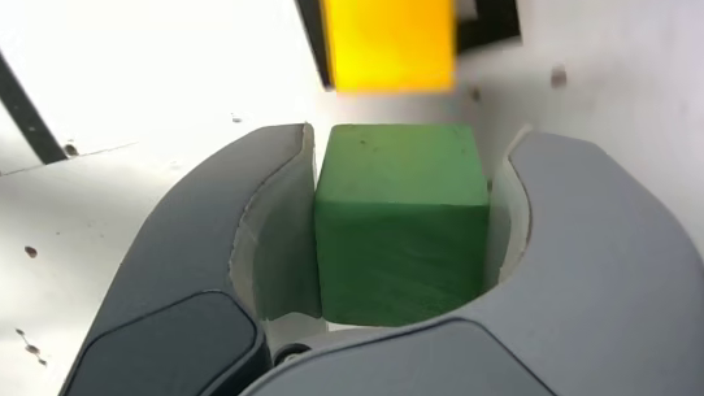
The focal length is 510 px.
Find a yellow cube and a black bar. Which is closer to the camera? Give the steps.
Yellow cube: pixel (386, 7), depth ≈ 15.9 cm
Black bar: pixel (1, 78), depth ≈ 29.0 cm
Comparison: 15.9 < 29.0
Closer: yellow cube
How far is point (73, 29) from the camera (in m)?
0.267
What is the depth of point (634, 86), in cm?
23.7
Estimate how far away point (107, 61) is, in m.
0.274
